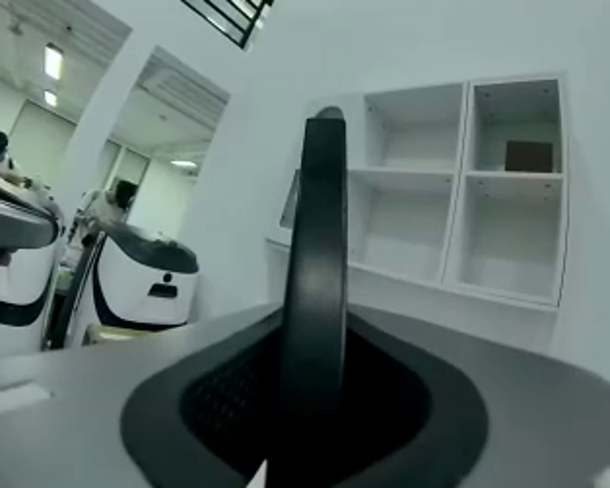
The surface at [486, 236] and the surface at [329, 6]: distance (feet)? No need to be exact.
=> roughly 7 ft
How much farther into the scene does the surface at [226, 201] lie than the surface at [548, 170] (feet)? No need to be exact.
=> roughly 4 ft
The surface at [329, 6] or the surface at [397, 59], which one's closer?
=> the surface at [397, 59]
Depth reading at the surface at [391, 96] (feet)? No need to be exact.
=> roughly 3 ft
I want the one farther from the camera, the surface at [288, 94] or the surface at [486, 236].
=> the surface at [288, 94]
